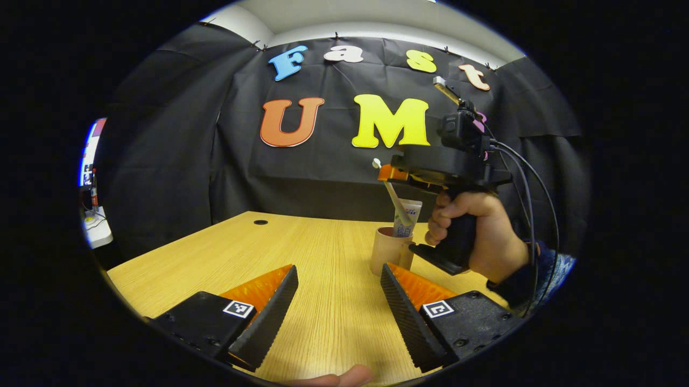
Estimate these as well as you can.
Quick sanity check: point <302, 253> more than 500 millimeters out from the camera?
no
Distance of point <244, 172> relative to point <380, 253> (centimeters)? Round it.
Straight line: 67 centimeters.
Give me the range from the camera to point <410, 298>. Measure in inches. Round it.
Roughly 3 inches.
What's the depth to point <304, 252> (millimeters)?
Estimated at 355 millimeters.
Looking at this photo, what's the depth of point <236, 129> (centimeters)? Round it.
Approximately 63 centimeters.
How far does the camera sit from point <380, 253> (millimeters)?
That's 277 millimeters.
